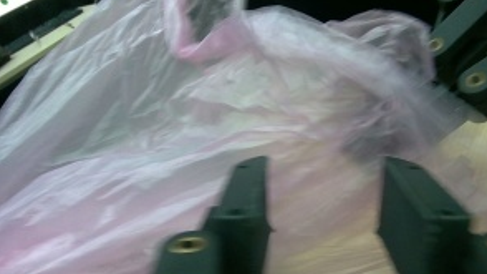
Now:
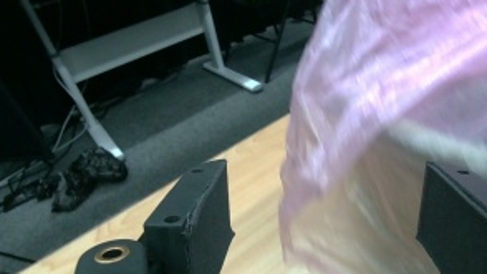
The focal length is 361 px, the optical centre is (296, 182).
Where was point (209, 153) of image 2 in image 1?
hidden
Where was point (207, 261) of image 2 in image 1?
on the gripper
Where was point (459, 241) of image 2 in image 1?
on the gripper
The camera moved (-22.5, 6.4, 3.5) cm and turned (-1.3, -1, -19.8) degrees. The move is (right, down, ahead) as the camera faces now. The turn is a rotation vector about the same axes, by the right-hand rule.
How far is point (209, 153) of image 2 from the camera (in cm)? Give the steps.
Match in image 1: hidden, so can't triangulate
Depth by eye ~ 154.6 cm
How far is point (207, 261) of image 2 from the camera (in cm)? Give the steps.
Match in image 1: it moves with the camera, so can't triangulate
Depth by eye ~ 8.4 cm
